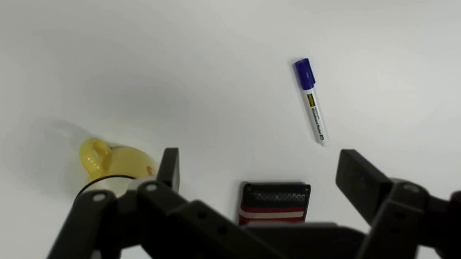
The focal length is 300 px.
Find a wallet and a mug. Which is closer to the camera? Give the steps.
Wallet: at (273, 197), depth ≈ 43.8 cm
Mug: at (128, 160), depth ≈ 35.3 cm
Depths: 35.3 < 43.8
Closer: mug
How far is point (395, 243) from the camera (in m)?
0.079
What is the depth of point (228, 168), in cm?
43.1
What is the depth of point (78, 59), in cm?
34.6
